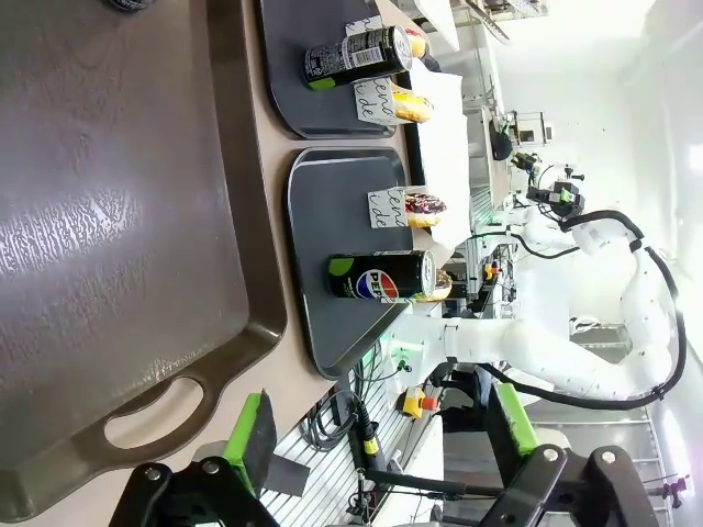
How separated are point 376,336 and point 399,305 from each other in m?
0.101

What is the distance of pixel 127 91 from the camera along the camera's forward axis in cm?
21.7

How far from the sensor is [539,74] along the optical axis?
277.6 cm

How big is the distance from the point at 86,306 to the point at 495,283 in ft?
6.932

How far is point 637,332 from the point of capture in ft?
2.436

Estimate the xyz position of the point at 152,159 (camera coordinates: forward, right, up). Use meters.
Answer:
(0.241, -0.135, 0.074)

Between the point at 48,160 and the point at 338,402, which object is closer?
the point at 48,160

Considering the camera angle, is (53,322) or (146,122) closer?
(53,322)

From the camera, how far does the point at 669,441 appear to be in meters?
2.197

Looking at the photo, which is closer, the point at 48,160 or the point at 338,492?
the point at 48,160

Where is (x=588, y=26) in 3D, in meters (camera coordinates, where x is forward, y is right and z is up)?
(2.342, 1.886, 1.929)

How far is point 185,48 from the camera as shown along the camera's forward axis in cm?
25.7

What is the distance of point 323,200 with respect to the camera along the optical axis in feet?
1.445

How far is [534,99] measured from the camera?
2924mm

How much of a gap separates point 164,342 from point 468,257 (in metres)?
1.947

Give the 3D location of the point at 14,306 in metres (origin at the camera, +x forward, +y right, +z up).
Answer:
(0.157, -0.179, -0.020)

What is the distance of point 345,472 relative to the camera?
79.1cm

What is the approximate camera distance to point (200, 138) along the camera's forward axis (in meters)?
0.279

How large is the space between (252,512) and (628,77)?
11.908 ft

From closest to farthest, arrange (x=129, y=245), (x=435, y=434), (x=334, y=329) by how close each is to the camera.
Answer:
(x=129, y=245) → (x=334, y=329) → (x=435, y=434)

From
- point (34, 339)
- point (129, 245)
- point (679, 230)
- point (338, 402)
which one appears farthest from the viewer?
point (679, 230)

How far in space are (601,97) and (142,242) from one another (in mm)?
3531

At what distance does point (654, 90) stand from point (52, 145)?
3.627 metres
